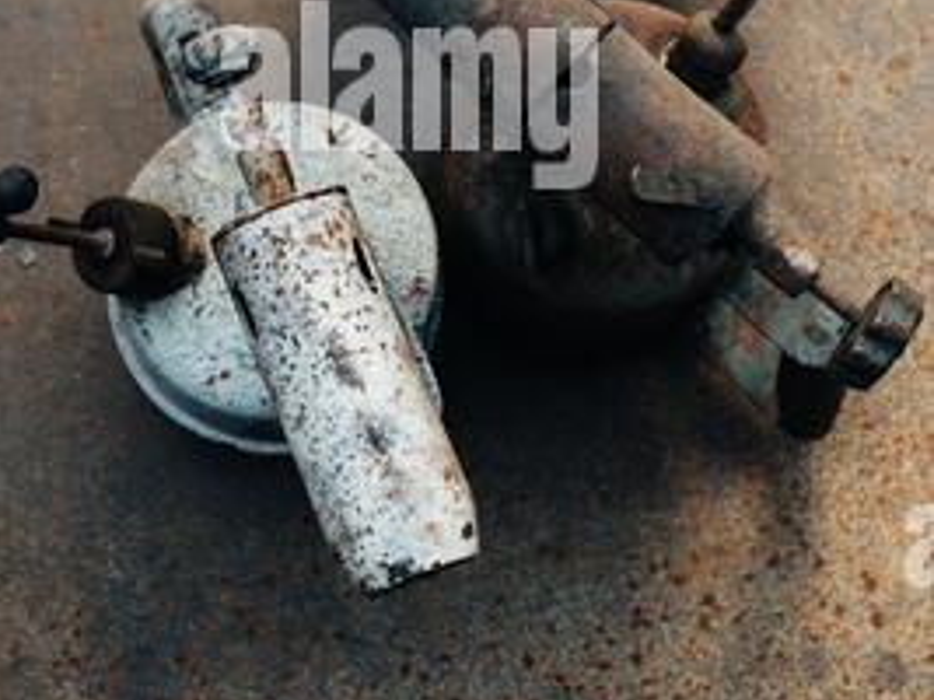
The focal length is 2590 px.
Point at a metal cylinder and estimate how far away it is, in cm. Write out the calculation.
Position in the image: (351, 390)
Endpoints: (274, 208), (425, 572)
Size in the image = sqrt((425 - 274)**2 + (572 - 208)**2) = 394 px
Real size ~ 12.6 cm
Distance = focal length * real size / size in the image = 2590 * 12.6 / 394 = 82.8 cm
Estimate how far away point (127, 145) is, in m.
1.071
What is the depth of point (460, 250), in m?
1.033
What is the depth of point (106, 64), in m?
1.081
